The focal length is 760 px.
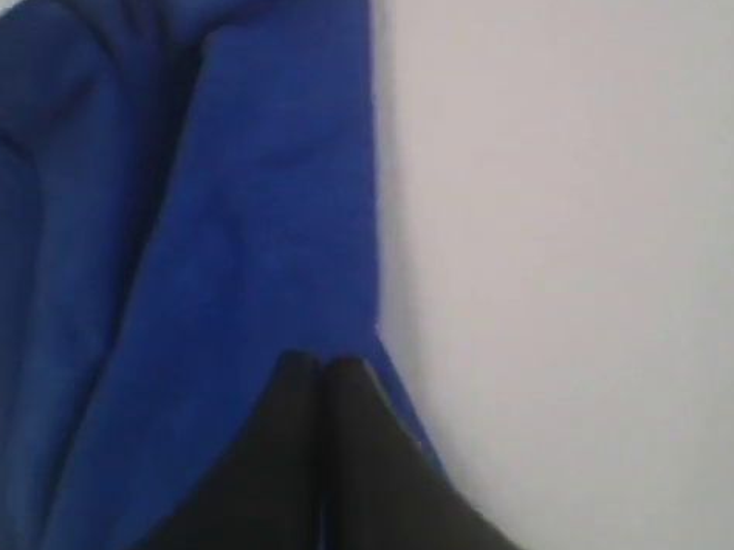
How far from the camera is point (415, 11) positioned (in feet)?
1.006

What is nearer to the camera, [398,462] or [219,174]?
[398,462]

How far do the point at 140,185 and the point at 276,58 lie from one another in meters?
0.072

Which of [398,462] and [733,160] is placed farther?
[733,160]

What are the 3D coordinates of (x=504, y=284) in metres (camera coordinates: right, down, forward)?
(0.048, 0.003, 0.274)

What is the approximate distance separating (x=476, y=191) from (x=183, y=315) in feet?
0.380

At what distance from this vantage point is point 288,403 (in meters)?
0.098

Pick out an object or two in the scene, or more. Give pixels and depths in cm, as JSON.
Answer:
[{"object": "towel", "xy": [169, 228], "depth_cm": 27.8}]

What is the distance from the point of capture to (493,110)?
29.1cm

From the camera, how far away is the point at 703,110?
0.918 feet

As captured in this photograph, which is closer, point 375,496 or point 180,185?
point 375,496

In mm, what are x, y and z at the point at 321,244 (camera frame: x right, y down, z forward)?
(-16, -11, 271)

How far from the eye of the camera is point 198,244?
276mm

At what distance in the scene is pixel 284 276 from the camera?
26.9cm

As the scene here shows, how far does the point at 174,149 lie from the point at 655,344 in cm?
18.6

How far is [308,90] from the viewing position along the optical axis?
0.285 m

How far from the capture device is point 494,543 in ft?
0.240

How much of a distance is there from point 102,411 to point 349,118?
0.447 ft
